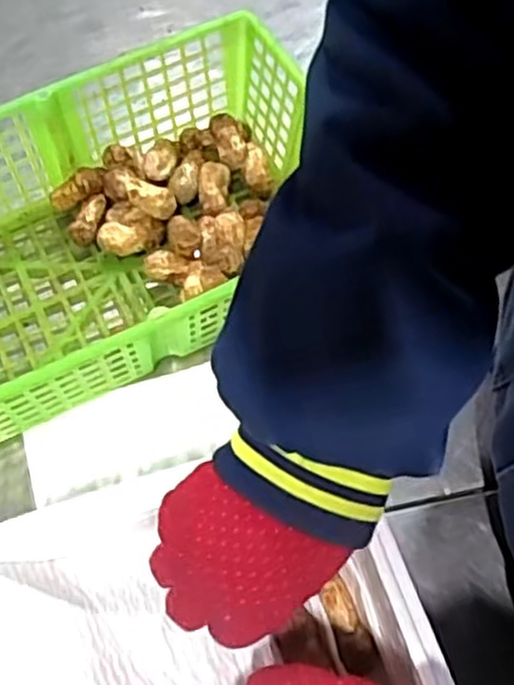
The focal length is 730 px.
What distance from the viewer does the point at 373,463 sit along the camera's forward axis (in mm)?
305

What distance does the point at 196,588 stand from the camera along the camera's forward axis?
33.8 centimetres

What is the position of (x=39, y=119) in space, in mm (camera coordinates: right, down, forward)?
(-161, -165, 525)

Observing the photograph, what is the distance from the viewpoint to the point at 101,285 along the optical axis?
0.563 metres

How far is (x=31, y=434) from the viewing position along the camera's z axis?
0.518 meters

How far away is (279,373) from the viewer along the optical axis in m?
0.290

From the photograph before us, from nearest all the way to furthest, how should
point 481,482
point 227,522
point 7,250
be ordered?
point 227,522
point 481,482
point 7,250

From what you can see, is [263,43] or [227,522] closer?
[227,522]

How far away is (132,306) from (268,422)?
28.8 cm

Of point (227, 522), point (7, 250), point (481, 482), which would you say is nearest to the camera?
point (227, 522)

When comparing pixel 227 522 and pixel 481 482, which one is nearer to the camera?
pixel 227 522

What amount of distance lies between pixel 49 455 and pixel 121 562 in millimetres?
140

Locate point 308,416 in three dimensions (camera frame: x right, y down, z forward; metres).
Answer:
(0.019, 0.029, 0.291)

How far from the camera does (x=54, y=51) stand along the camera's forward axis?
678 millimetres

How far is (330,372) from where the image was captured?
0.286 m

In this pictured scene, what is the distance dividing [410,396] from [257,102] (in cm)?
37.4

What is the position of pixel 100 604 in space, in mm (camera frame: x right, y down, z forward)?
(-86, 142, 391)

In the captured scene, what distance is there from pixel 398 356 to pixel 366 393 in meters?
0.019

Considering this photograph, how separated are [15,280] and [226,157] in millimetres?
196

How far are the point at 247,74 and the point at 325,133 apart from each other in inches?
12.58

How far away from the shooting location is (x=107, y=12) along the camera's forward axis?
69.7cm

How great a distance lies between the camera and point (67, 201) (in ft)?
1.877
